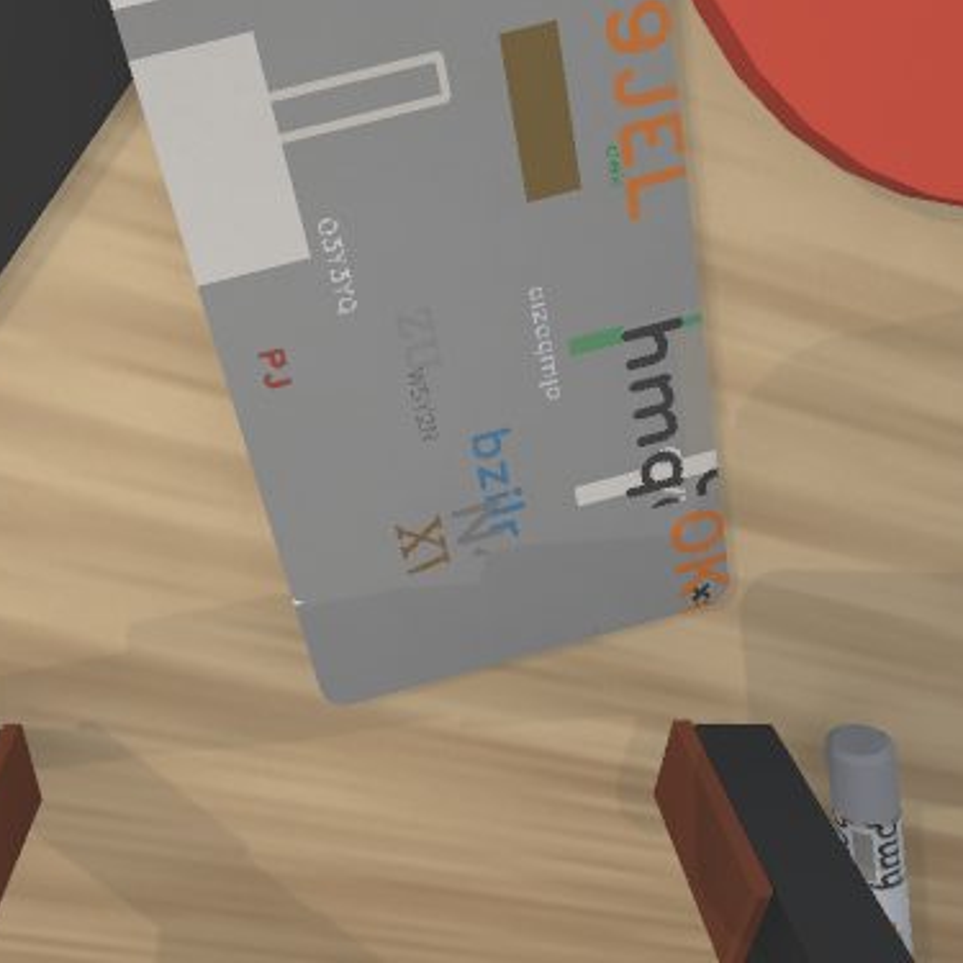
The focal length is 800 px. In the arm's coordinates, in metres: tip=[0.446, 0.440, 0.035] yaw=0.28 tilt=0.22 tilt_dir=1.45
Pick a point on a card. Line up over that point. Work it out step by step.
Card: at (445, 301)
Spot straight below the gripper: (346, 716)
Error right in the picture ≈ 0.010 m
Error up in the picture ≈ 0.054 m
Picture right, in the arm's axes = (cos(yaw), sin(yaw)) = (cos(0.28), sin(0.28)) = (0.961, 0.276)
Picture up, in the arm's axes = (-sin(yaw), cos(yaw)) = (-0.276, 0.961)
Move = error right · picture right + error up · picture up = 0.010 · (0.961, 0.276) + 0.054 · (-0.276, 0.961) = (-0.005, 0.055) m
Target = tip + move = (0.446, 0.440) + (-0.005, 0.055) = (0.441, 0.495) m
Length of the move = √((-0.005)² + 0.055²) = 0.055 m
Lined up before the move (within 0.02 m)? 0.055 ≥ 0.02, so no
